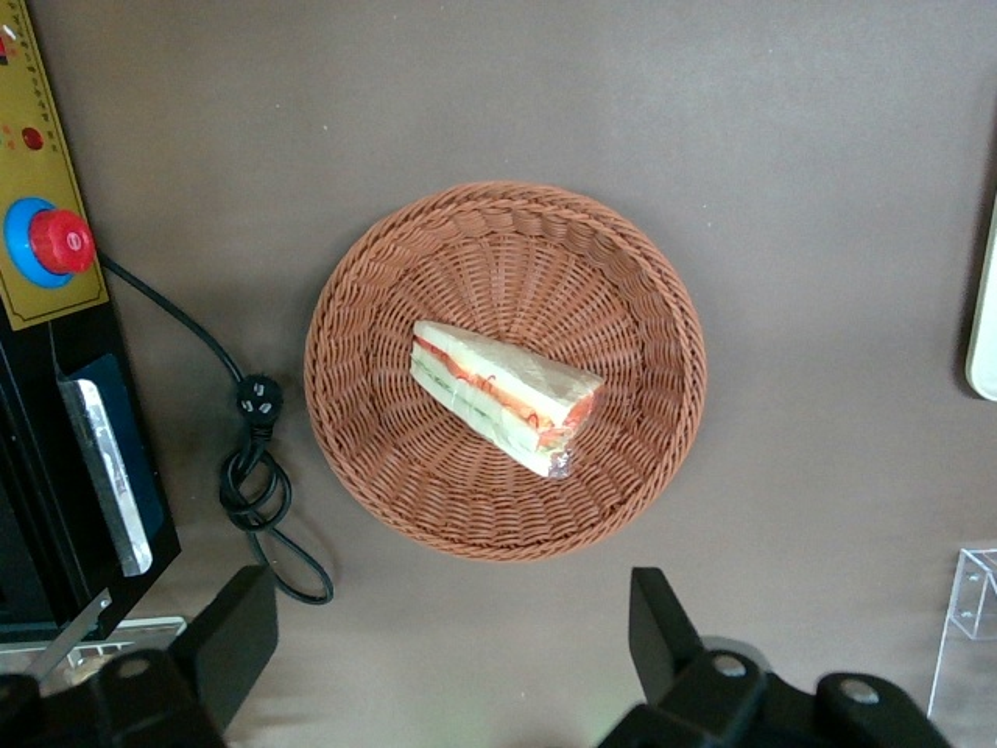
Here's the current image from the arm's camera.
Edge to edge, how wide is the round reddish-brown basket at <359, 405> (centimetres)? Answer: 29.0 centimetres
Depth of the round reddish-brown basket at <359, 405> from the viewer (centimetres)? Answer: 48.2 centimetres
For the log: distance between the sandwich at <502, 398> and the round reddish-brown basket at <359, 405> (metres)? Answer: 0.145 metres
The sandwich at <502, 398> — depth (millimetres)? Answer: 394 millimetres
